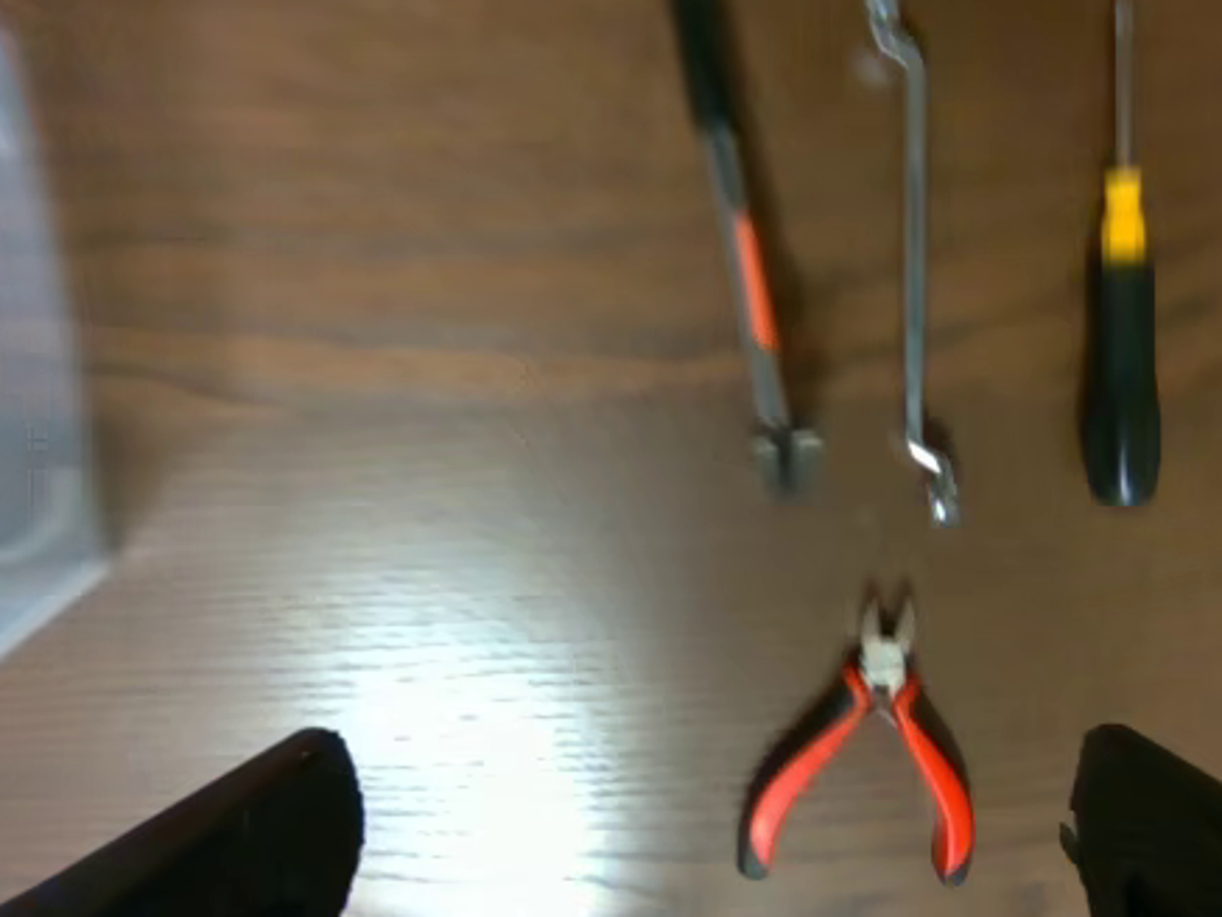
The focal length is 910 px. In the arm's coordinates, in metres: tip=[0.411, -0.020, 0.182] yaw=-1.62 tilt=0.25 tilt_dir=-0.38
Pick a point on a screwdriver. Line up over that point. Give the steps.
Screwdriver: at (1119, 401)
Where the gripper would land: (650, 465)
Offset right in the picture: about 0.139 m
Offset up in the picture: about 0.022 m
Picture right, in the arm's axes = (cos(yaw), sin(yaw)) = (cos(-1.62), sin(-1.62)) = (-0.049, -0.999)
Picture up, in the arm's axes = (-sin(yaw), cos(yaw)) = (0.999, -0.049)
Move = offset right * picture right + offset up * picture up = 0.139 * (-0.049, -0.999) + 0.022 * (0.999, -0.049) = (0.015, -0.140) m
New position = tip + move = (0.411, -0.020) + (0.015, -0.140) = (0.426, -0.160) m
Distance to move = sqrt(0.015^2 + (-0.140)^2) = 0.141 m
Lined up to begin with (within 0.02 m)? 0.141 >= 0.02, so no
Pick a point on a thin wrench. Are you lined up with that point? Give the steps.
Thin wrench: at (890, 34)
Where the gripper would land: (650, 465)
Offset right in the picture: about 0.068 m
Offset up in the picture: about 0.125 m
Picture right, in the arm's axes = (cos(yaw), sin(yaw)) = (cos(-1.62), sin(-1.62)) = (-0.049, -0.999)
Picture up, in the arm's axes = (-sin(yaw), cos(yaw)) = (0.999, -0.049)
Move = offset right * picture right + offset up * picture up = 0.068 * (-0.049, -0.999) + 0.125 * (0.999, -0.049) = (0.122, -0.074) m
New position = tip + move = (0.411, -0.020) + (0.122, -0.074) = (0.533, -0.094) m
Distance to move = sqrt(0.122^2 + (-0.074)^2) = 0.143 m
Lined up (within 0.02 m)? 0.143 >= 0.02, so no
